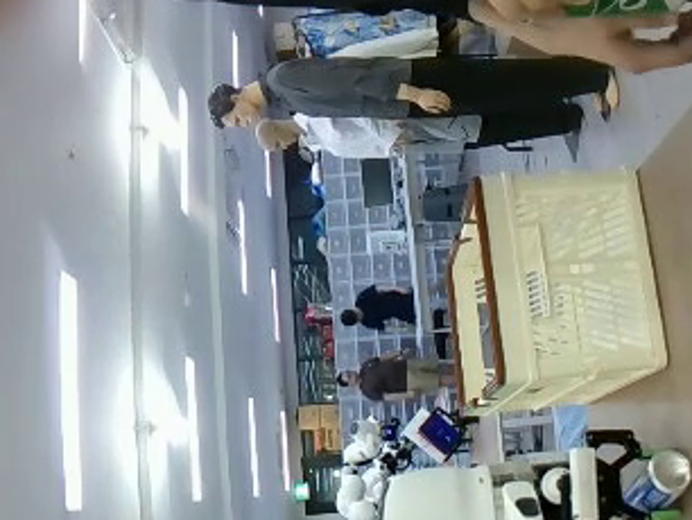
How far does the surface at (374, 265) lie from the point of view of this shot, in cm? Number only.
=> 634
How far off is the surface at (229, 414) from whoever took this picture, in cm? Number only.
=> 566
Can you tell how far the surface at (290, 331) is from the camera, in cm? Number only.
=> 637
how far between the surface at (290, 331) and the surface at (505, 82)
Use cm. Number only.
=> 371
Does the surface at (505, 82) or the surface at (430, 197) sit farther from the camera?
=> surface at (430, 197)
